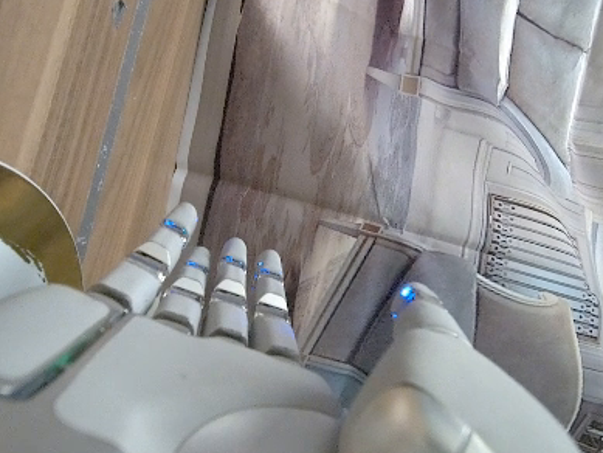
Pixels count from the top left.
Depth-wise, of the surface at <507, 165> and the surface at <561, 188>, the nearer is the surface at <507, 165>.
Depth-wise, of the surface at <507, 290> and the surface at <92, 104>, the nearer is the surface at <92, 104>.
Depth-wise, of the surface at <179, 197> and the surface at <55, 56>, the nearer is the surface at <55, 56>.
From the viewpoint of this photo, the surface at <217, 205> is 0.44 meters away.
